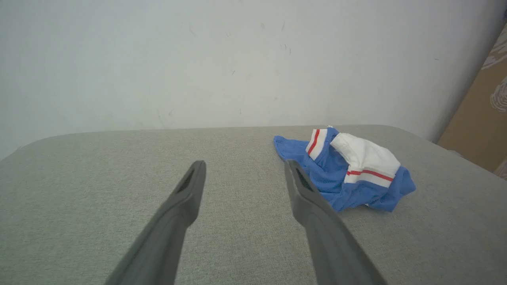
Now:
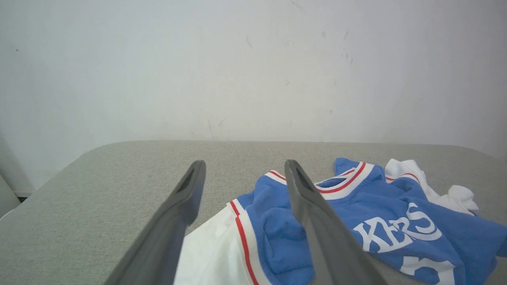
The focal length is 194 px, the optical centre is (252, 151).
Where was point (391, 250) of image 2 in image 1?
hidden
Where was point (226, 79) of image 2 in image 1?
[171, 68]
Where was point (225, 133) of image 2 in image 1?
[176, 122]
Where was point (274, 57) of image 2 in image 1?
[217, 46]
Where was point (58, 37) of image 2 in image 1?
out of view
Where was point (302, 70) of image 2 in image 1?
[246, 59]
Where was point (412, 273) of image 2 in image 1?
hidden
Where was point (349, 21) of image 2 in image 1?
[285, 14]
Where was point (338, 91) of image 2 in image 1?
[280, 79]
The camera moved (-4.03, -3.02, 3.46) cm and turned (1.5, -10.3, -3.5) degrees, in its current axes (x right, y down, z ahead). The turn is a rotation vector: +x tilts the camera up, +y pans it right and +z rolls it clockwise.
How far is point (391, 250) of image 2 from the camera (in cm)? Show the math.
Same point in image 1: hidden, so can't triangulate
Depth ≈ 18.4 cm
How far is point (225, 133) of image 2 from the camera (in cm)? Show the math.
Same point in image 1: (176, 122)
Lens distortion: small
Corrected for the turn = (176, 122) rotated by (-1.5, 10.3, 3.5) degrees = (216, 125)
Parallax in x = 216 − 225 = -9 px, too small to triangulate
Depth ≈ 63.4 cm
